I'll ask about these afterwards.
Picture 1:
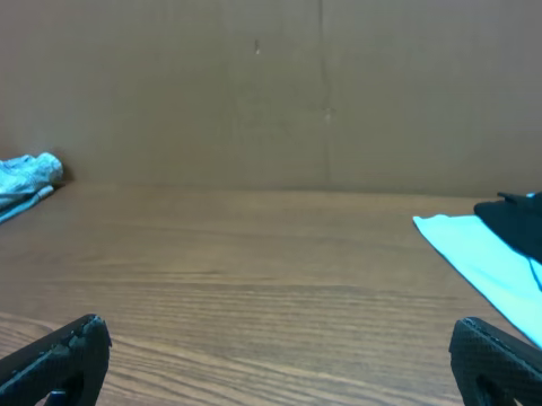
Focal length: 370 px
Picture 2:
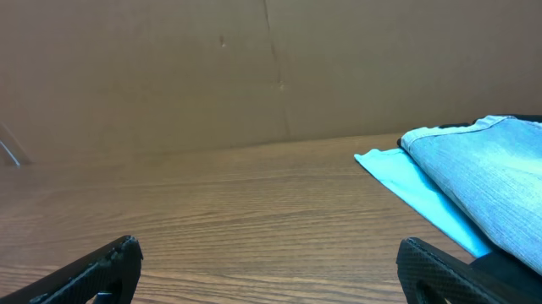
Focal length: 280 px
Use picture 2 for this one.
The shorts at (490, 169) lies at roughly 13 inches from the camera.
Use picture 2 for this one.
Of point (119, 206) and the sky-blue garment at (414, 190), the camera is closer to the sky-blue garment at (414, 190).
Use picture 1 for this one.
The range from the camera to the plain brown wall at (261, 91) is 23 inches.
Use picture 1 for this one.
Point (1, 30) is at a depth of 26 inches.
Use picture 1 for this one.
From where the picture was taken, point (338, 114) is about 23 inches away.
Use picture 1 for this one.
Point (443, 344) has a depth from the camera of 12 inches.
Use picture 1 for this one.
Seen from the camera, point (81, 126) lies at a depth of 28 inches.
